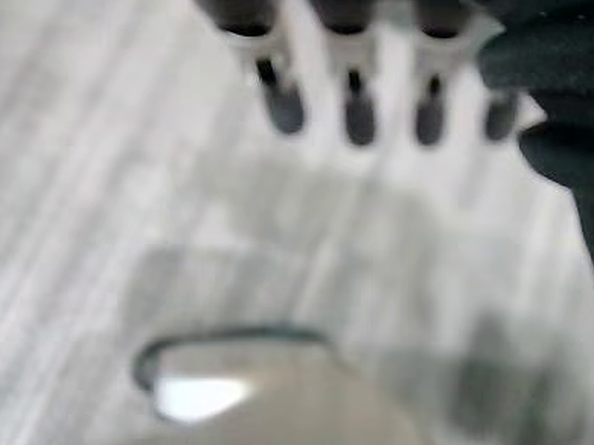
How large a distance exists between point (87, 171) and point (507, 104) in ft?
1.563

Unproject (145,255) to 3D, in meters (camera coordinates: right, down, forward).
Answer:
(-0.151, 0.034, 0.504)

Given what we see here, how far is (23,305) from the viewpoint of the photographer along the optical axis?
490mm

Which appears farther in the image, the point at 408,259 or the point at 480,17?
the point at 408,259

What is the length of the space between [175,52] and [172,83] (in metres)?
0.037

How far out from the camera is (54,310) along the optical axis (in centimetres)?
49.0

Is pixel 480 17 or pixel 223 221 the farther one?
pixel 223 221

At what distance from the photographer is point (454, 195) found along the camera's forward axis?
54.0cm

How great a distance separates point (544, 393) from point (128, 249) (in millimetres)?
490

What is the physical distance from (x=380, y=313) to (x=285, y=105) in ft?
1.249

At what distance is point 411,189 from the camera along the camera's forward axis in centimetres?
53.8

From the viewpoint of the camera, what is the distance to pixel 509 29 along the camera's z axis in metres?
0.066

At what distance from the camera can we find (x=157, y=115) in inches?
21.04

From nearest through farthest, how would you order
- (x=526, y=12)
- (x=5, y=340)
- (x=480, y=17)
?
(x=526, y=12)
(x=480, y=17)
(x=5, y=340)

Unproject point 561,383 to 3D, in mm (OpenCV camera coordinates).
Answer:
(315, 192, 505)

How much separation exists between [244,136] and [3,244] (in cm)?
25.4

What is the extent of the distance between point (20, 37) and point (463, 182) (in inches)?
20.04

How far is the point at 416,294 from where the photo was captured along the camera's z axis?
513 millimetres

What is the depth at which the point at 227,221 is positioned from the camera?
0.516 meters

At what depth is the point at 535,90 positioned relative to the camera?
67 millimetres

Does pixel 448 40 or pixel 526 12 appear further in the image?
pixel 448 40

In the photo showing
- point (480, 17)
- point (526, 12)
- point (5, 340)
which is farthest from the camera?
point (5, 340)

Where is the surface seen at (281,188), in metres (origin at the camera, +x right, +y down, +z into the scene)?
(-0.015, -0.038, 0.527)
